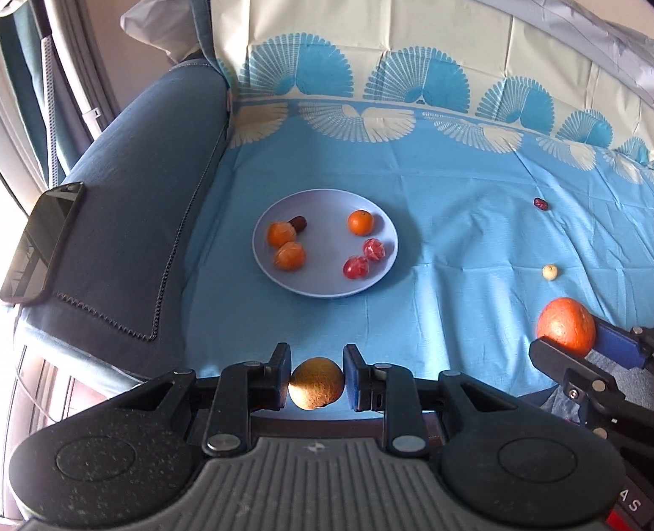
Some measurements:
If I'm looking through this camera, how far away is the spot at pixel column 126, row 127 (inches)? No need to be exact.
Close to 15 in.
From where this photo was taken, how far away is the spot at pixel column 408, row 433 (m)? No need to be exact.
It's roughly 0.06 m from the lens.
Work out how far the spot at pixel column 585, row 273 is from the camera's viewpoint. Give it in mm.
The depth is 409 mm.
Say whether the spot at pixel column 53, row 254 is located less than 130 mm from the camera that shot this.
no
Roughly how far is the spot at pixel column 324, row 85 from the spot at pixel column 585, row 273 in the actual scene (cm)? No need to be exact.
My estimate is 66 cm.
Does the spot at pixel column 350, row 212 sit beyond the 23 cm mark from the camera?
yes
